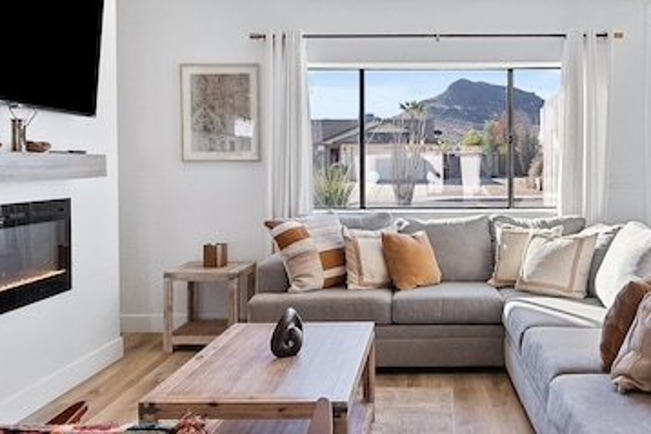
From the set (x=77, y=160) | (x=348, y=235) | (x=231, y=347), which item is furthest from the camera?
(x=348, y=235)

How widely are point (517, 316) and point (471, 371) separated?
65cm

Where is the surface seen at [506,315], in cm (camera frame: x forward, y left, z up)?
(360, -102, -55)

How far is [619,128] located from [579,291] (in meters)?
1.53

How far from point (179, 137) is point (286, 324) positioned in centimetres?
267

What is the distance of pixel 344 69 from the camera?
4926mm

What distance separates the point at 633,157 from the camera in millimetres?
4523

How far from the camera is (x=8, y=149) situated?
10.9 ft

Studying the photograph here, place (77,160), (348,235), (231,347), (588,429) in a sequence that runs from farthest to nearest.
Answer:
(348,235) → (77,160) → (231,347) → (588,429)

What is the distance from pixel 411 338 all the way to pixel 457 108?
1883 millimetres

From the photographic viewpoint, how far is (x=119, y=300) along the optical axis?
15.3 ft

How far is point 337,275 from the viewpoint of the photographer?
13.8 feet

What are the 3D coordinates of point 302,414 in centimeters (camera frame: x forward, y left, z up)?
(214, 6, -62)

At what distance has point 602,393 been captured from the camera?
7.12 feet

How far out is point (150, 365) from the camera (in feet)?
14.0

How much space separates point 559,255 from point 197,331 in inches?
97.4

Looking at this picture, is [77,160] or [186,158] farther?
[186,158]

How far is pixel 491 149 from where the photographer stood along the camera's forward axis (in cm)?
482

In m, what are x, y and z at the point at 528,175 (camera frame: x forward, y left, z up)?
(4.77, -1.54, 0.32)

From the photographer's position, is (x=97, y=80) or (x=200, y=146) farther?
(x=200, y=146)

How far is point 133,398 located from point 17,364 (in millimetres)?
578

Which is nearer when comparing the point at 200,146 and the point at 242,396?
the point at 242,396

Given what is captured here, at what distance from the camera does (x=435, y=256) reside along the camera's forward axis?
4344mm
